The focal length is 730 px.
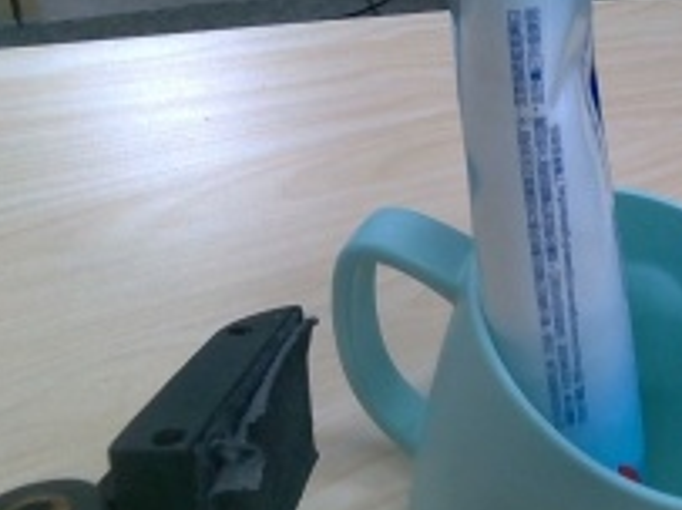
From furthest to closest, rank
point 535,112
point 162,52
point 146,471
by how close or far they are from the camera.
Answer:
point 162,52 > point 535,112 > point 146,471

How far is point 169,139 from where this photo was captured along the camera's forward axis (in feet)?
1.021

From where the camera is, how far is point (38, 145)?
0.976 feet

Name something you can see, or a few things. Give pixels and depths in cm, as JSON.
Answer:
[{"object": "light blue mug", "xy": [566, 461], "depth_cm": 12.4}]

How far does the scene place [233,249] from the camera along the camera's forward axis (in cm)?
27.7

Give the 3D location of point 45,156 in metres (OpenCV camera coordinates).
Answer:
(-0.106, -0.036, 0.295)

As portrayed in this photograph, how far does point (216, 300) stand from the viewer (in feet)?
0.856

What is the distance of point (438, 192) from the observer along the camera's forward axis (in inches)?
12.46

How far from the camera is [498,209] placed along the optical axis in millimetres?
132

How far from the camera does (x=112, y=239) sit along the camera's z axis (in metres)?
0.273

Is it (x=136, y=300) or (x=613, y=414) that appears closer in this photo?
(x=613, y=414)

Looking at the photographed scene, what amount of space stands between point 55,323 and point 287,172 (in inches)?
4.25

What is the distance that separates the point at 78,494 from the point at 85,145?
249 millimetres

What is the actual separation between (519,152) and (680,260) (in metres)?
0.081

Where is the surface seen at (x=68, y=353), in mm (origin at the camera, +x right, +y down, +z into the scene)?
(-82, 31, 239)

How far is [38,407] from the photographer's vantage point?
8.91 inches

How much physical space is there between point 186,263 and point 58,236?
0.042 metres

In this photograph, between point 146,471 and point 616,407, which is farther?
point 616,407
